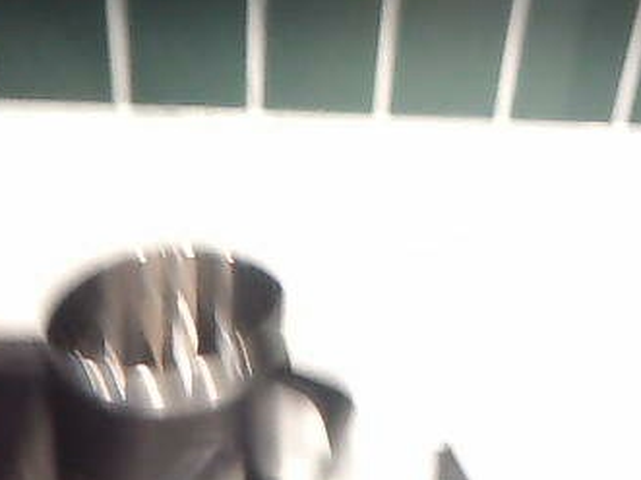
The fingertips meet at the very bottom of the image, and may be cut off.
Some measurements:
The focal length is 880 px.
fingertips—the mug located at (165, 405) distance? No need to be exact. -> 21 centimeters
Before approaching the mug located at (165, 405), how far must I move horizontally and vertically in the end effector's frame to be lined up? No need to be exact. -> left by 7 centimeters / down by 14 centimeters
